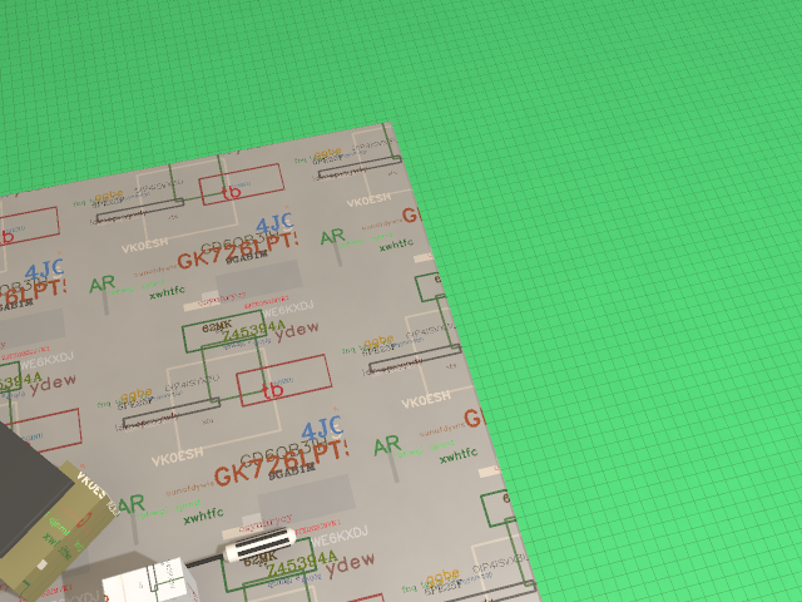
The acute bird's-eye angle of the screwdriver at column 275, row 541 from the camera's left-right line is 17°.
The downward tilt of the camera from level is 61°.
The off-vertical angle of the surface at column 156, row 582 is 90°.
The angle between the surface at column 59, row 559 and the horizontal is 90°.
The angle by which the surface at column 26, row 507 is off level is 10°.
